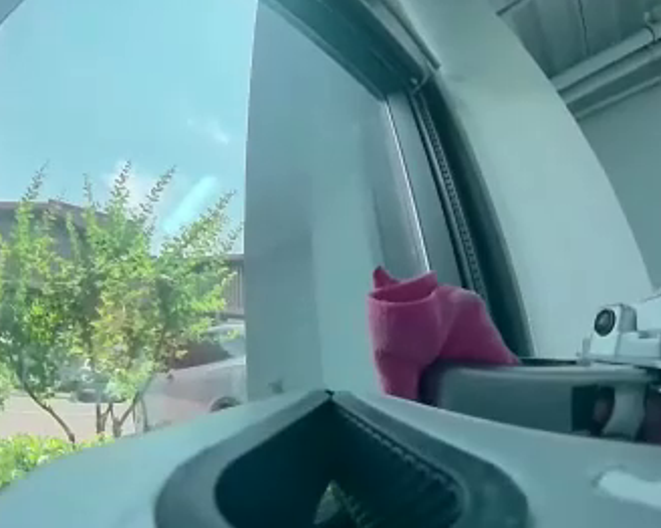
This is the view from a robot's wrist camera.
How far is the point at <460, 160> away from the point at <349, 51> in centimeters? No need to be exact. Straight line: 33 centimeters.
How far is the point at <412, 168> away from the point at <583, 305> in centimeters? No need to be exact. Straight line: 42 centimeters.
How far is the point at <216, 462> away from the point at <541, 123> in centimeters? No need to be exact. Straight line: 70 centimeters.
Can you see whether the point at <583, 305> or the point at <412, 168> is farther from the camera? It's the point at <412, 168>.
What distance separates the point at <541, 123> from the camera in centimeters? No need to be exact. Depth: 50 centimeters.
What's the distance to the point at <565, 281> from the camera position in centimeters? No need to be exact. Approximately 45 centimeters.
Checking: how far is the point at <349, 51> from my camera right now in centimeters? No need to be exact. Somewhere near 56 centimeters.
